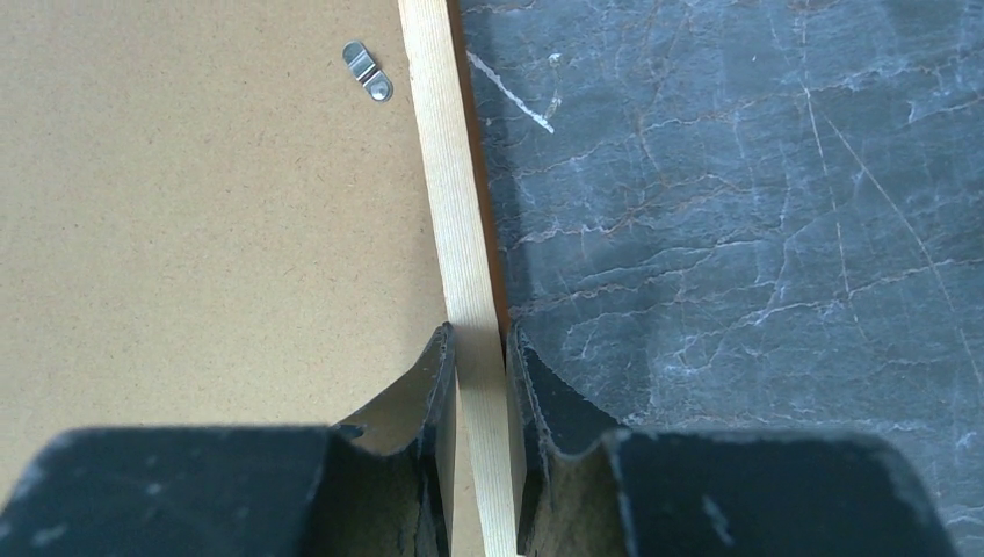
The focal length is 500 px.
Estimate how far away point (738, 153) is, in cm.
15.0
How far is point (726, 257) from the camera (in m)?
0.15
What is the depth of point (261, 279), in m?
0.17
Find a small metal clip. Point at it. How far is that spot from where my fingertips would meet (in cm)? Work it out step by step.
Where the fingertips would meet: pixel (484, 336), depth ~ 15.0 cm
Small metal clip: pixel (363, 69), depth ~ 16.1 cm
Forward = object depth - fingertip depth = 16.1 - 15.0 = 1.1 cm
Right of the fingertips ~ -3.9 cm
Down from the fingertips ~ -8.5 cm
Straight-line distance = sqrt(forward**2 + right**2 + down**2) = sqrt(1.1**2 + (-3.9)**2 + (-8.5)**2) = 9.4 cm
